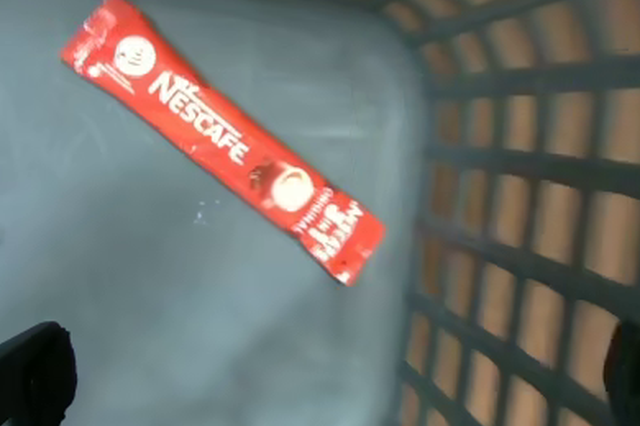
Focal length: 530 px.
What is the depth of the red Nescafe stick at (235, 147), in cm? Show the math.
Real size ≈ 15.6 cm
Edges: (84, 21), (368, 257)
Size in the image = sqrt((368 - 84)^2 + (257 - 21)^2) = 369 px
Depth = focal length * real size / size in the image = 530 * 15.6 / 369 = 22.4 cm
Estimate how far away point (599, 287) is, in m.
0.16
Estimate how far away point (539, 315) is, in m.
0.18
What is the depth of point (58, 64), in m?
0.21
